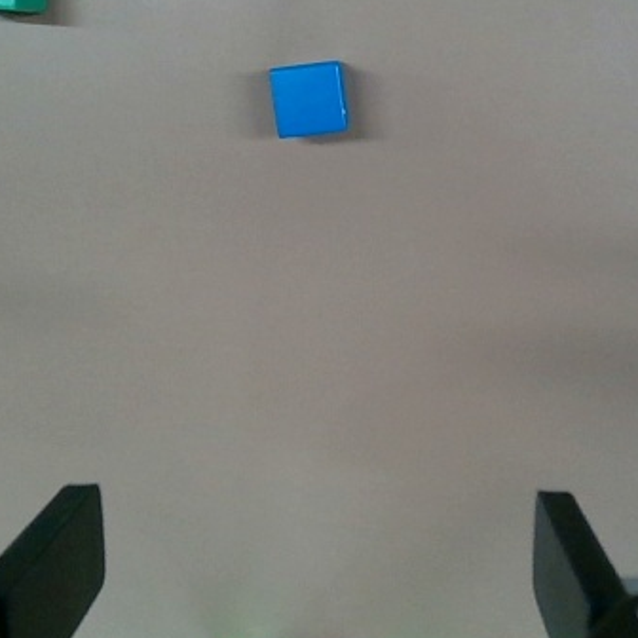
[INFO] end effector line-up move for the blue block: Left: 32 mm, then up: 117 mm
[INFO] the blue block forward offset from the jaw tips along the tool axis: 374 mm
